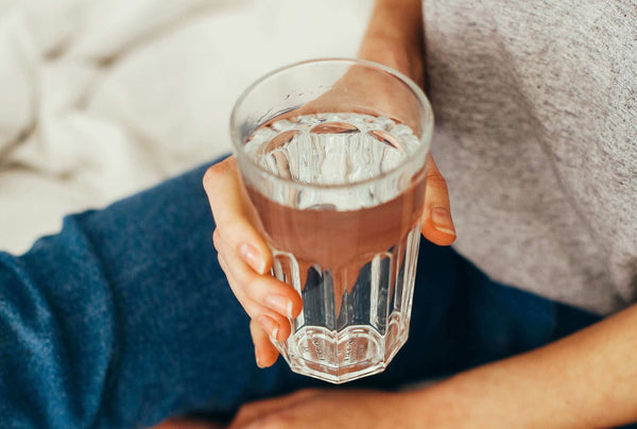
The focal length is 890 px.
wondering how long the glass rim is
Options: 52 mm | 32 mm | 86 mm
86 mm
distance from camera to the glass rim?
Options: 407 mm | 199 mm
407 mm
